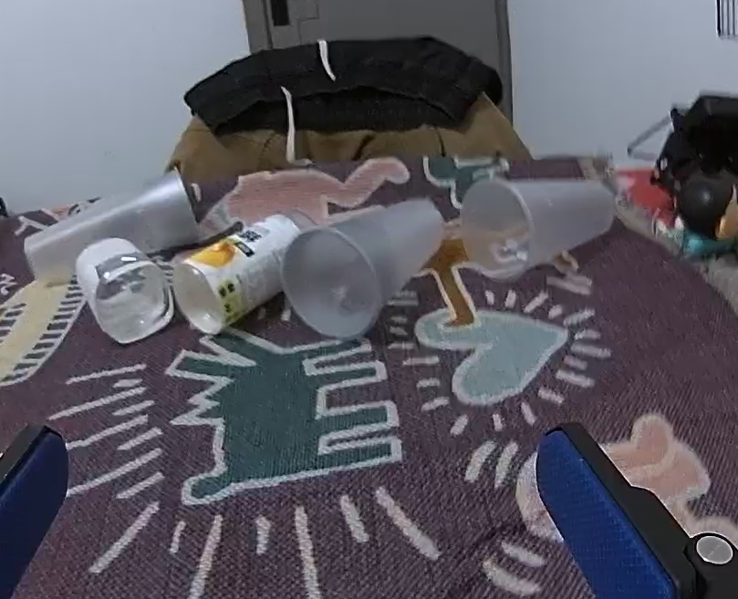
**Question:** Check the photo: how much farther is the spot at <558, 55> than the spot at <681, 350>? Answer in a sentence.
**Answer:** Measured from the camera, the spot at <558, 55> sits behind the spot at <681, 350> by 1.097 m.

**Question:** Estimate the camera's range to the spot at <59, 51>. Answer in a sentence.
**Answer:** The spot at <59, 51> appears at a camera distance of 1.553 m.

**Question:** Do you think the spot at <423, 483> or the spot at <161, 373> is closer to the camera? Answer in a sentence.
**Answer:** The nearer to the camera, of the spot at <423, 483> and the spot at <161, 373>, is the spot at <423, 483>.

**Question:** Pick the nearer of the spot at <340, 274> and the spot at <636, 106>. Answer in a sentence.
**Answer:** Out of the spot at <340, 274> and the spot at <636, 106>, closest to the camera is the spot at <340, 274>.

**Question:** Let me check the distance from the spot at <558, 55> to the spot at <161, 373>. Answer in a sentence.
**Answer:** The spot at <161, 373> lies at a distance from the spot at <558, 55> of about 1.491 m.

